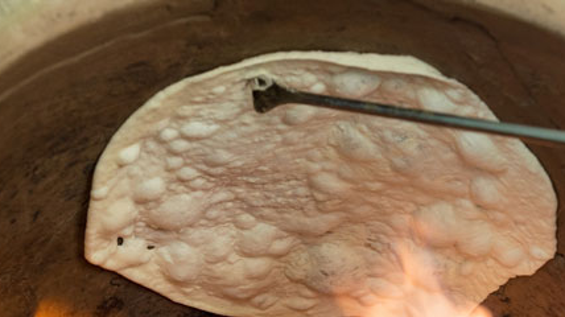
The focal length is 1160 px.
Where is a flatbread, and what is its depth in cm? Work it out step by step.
Pixel: (314, 194)
Edges: (93, 190), (552, 198)
Span in pixels = √((552 − 93)² + (198 − 190)²) = 459 px
Physical span ≈ 29.0 cm
Depth = focal length × physical span ÷ span in pixels = 1160 × 29.0 ÷ 459 = 73.3 cm
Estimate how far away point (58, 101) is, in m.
0.653
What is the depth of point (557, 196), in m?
0.712
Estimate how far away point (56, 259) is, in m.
0.721
